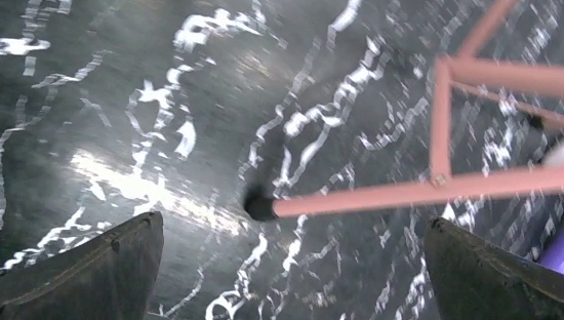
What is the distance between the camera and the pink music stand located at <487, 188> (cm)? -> 24.8cm
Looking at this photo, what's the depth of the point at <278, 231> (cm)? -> 38.1cm
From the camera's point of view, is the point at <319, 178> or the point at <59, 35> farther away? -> the point at <319, 178>
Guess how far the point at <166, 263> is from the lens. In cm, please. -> 34.3cm
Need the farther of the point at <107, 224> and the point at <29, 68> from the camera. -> the point at <107, 224>
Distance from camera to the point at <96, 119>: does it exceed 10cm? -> yes
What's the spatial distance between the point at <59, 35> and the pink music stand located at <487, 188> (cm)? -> 26.9cm
